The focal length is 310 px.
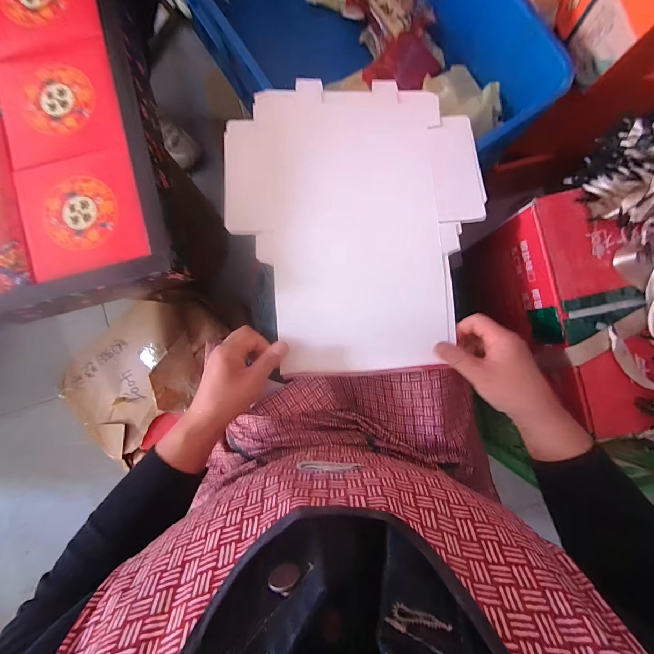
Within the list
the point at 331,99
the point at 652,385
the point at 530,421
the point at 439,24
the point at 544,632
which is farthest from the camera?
the point at 439,24

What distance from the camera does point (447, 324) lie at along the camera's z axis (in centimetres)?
34.2

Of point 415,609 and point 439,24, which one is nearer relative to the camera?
point 415,609

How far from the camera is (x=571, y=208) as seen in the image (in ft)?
1.119

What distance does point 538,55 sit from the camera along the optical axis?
1.324 feet

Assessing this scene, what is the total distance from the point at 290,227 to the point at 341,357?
0.530 ft

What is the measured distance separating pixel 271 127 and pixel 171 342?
41.8 centimetres

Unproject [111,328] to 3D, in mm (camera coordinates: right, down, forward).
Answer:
(-441, 4, 627)

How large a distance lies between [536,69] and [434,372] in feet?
1.433

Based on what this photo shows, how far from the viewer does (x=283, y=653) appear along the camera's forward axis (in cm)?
13.0

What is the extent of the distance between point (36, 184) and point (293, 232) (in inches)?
10.89

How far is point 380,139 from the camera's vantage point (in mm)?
379

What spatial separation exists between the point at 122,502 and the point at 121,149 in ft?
1.167

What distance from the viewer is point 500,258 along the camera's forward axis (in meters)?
0.414

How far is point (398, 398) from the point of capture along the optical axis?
0.360m

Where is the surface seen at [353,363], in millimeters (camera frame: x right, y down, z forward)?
(31, 42, 358)

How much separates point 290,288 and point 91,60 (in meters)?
0.329

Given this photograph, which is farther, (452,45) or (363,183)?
(452,45)

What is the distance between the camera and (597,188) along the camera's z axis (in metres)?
0.329

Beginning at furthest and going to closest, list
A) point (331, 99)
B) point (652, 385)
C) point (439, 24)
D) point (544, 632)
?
1. point (439, 24)
2. point (331, 99)
3. point (652, 385)
4. point (544, 632)

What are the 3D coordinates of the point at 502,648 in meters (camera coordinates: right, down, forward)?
(0.076, 0.140, 0.132)

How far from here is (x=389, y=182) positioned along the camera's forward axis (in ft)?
1.220

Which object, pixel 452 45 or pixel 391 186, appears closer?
pixel 391 186
